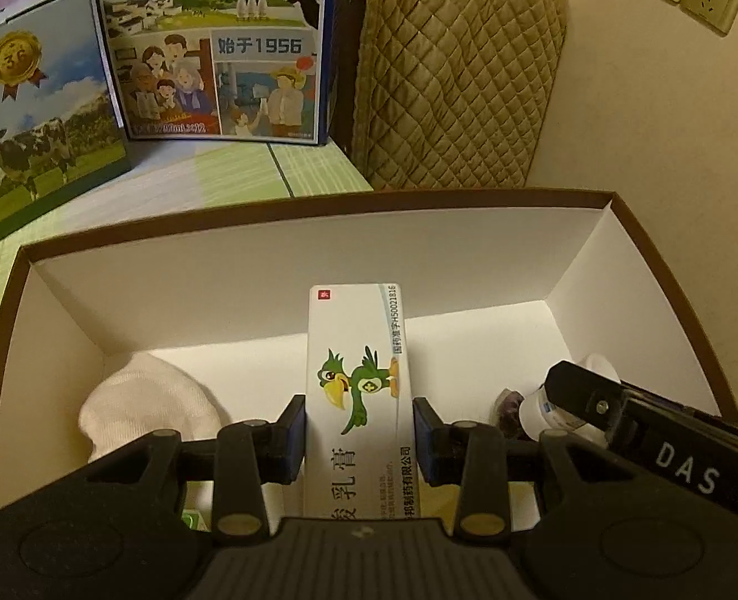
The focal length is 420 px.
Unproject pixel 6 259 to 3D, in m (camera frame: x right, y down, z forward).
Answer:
(-0.343, -0.040, 0.281)

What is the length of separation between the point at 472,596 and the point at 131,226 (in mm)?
195

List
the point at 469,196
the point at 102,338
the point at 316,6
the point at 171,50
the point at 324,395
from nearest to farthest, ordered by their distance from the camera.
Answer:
the point at 324,395
the point at 469,196
the point at 102,338
the point at 316,6
the point at 171,50

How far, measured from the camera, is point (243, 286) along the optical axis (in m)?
0.221

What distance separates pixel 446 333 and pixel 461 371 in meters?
0.030

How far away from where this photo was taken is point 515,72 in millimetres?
560

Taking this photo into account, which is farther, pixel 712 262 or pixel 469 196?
pixel 712 262

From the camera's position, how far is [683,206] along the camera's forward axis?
502 millimetres

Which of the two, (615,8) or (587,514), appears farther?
(615,8)

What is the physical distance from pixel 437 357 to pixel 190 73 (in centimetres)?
33.3

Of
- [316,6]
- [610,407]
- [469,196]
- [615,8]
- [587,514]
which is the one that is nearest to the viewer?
[587,514]

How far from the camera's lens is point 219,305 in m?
0.230

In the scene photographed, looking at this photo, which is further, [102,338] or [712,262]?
[712,262]

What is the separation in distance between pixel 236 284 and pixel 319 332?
0.084 meters

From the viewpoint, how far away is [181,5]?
0.869 feet

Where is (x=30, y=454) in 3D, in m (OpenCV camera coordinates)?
(-0.156, 0.071, 0.135)

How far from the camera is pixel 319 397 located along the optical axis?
0.143 metres

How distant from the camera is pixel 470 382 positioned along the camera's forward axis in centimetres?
27.2

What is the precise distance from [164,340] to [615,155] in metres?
0.700

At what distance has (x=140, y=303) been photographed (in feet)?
0.697

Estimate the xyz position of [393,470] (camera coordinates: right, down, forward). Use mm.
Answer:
(8, 57, 131)

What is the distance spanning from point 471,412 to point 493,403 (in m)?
0.018

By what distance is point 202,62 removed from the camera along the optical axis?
31.4 centimetres
